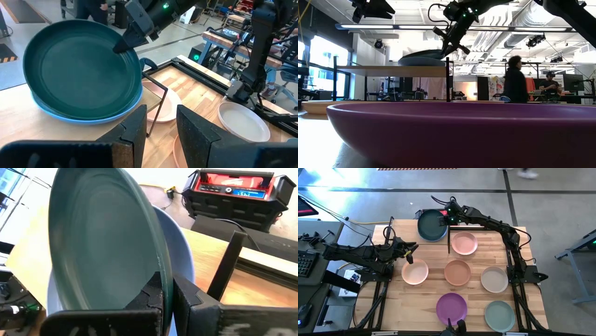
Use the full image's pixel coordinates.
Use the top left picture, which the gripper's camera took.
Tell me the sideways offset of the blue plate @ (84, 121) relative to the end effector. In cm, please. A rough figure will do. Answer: 11 cm to the left.
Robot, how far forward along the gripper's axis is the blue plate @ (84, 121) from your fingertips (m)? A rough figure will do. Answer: 0.09 m.
